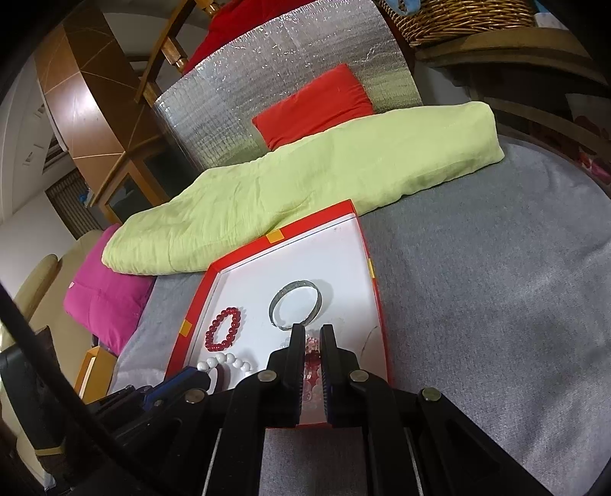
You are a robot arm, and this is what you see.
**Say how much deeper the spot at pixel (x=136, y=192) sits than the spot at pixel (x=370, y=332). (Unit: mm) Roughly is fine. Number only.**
583

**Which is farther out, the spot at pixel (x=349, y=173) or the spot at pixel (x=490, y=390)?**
spot at pixel (x=349, y=173)

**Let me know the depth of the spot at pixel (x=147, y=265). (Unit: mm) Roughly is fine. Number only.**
425

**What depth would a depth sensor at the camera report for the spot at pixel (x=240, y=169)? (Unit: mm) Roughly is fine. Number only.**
591

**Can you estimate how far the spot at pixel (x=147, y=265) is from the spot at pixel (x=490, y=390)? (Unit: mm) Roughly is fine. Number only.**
579

